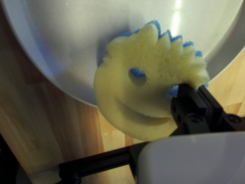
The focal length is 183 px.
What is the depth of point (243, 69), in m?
0.269
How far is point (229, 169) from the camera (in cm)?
6.4
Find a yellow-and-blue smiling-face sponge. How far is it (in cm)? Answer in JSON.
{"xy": [116, 89], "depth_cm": 15.8}
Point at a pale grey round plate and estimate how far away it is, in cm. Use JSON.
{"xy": [64, 41], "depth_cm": 17.7}
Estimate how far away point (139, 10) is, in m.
0.180
